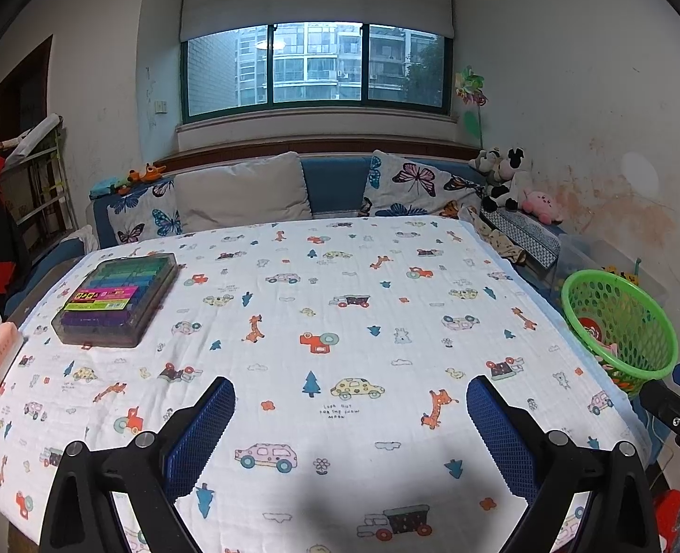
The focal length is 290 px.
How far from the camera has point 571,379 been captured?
0.250 meters

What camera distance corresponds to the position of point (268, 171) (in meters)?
1.152

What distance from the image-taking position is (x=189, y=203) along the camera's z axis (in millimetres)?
1113

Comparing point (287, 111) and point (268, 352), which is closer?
point (268, 352)

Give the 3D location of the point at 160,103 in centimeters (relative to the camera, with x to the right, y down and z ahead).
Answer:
(-113.4, -111.6, 132.7)

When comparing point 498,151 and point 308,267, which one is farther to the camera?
point 498,151

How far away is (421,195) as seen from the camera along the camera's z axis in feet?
4.083

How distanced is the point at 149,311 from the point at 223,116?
6.136 feet

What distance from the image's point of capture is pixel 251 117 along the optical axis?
1.695 metres

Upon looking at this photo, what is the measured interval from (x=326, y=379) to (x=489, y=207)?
1.353 m

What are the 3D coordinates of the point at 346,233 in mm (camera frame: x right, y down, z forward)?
(14, -90, 596)

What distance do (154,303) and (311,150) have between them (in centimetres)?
133.5

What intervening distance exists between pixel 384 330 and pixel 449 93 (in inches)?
89.27

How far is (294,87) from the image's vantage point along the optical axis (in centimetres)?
175.6

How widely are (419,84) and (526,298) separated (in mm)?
2106

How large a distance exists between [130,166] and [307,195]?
1.042 meters

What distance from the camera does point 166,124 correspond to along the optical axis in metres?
1.457

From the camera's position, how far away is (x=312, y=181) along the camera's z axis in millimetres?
1289

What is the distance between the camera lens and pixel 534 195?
1.096 metres

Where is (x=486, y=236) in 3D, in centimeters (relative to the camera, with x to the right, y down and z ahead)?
(64.0, -18.6, 115.2)

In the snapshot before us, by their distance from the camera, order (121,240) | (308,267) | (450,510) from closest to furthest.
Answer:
(450,510), (308,267), (121,240)

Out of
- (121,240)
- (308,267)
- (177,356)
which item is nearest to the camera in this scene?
(177,356)

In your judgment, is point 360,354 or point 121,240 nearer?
point 360,354
